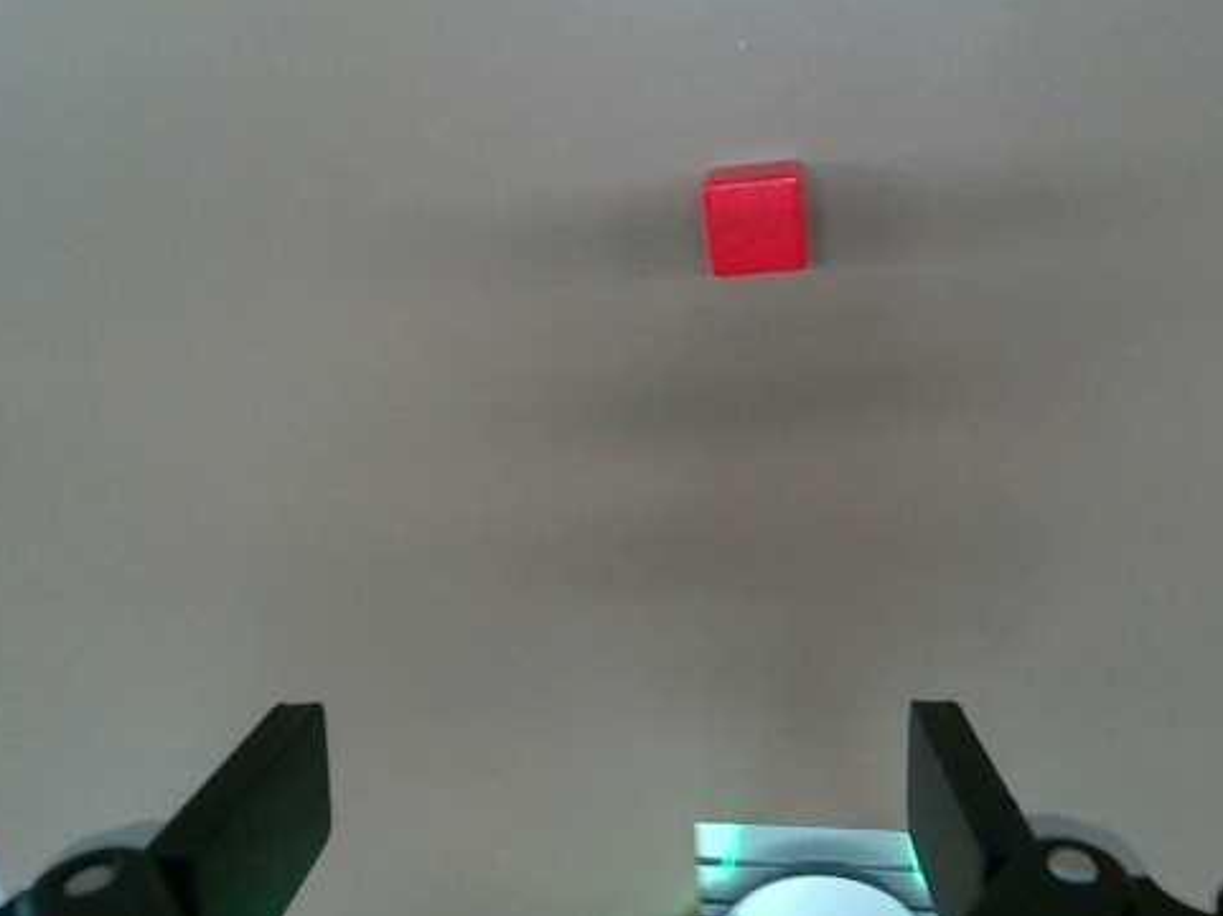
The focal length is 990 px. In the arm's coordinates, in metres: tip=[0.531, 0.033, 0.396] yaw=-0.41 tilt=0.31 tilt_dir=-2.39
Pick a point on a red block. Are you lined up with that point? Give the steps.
Red block: pixel (756, 215)
Spot straight below the gripper: (746, 218)
Error right in the image ≈ 0.005 m
Error up in the image ≈ 0.002 m
Image right, in the arm's axes = (cos(yaw), sin(yaw)) = (cos(-0.41), sin(-0.41)) = (0.917, -0.399)
Image up, in the arm's axes = (-sin(yaw), cos(yaw)) = (0.399, 0.917)
Move = error right * image right + error up * image up = 0.005 * (0.917, -0.399) + 0.002 * (0.399, 0.917) = (0.005, 0.000) m
Target = tip + move = (0.531, 0.033) + (0.005, 0.000) = (0.536, 0.033) m
Distance to move = sqrt(0.005^2 + 0.000^2) = 0.005 m
Lined up (within 0.02 m)? 0.005 < 0.02, so yes
